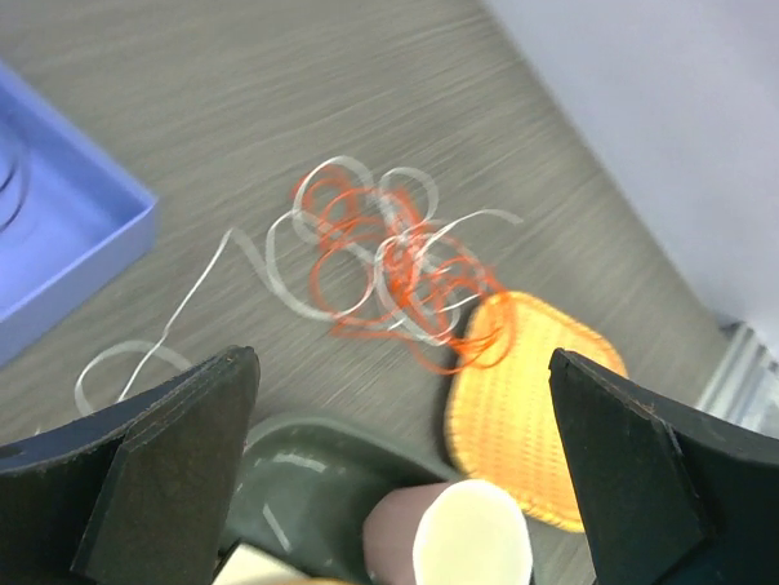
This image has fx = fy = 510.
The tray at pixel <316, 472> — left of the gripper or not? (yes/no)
yes
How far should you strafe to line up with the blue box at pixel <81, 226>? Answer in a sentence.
The sideways correction needed to align the end effector with the blue box is 0.234m left.
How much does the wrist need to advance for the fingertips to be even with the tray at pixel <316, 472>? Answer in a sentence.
The approach depth from the fingertips to the tray at pixel <316, 472> is about 0.058m.
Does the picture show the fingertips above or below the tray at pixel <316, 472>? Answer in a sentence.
The fingertips appear above the tray at pixel <316, 472> in the picture.
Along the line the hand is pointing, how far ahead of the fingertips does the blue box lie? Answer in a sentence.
Along the tool axis, the blue box sits beyond the tool tip by 0.188m.
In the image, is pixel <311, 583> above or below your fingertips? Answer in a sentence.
In the image, pixel <311, 583> is below the fingertips.
